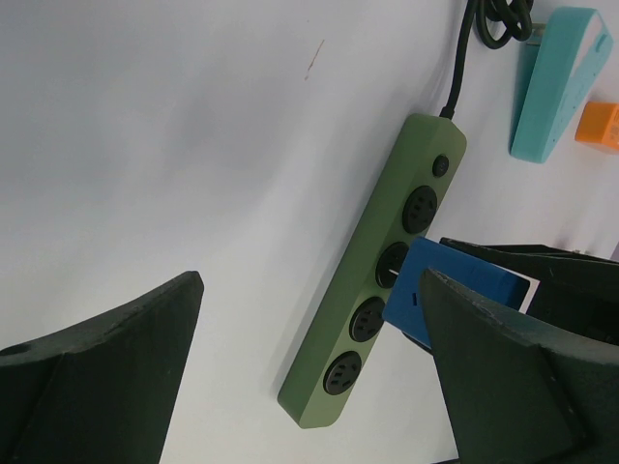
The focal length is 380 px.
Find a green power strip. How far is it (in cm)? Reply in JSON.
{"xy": [427, 155], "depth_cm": 25.7}
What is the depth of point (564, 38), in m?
0.312
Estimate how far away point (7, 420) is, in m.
0.057
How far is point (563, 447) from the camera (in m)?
0.068
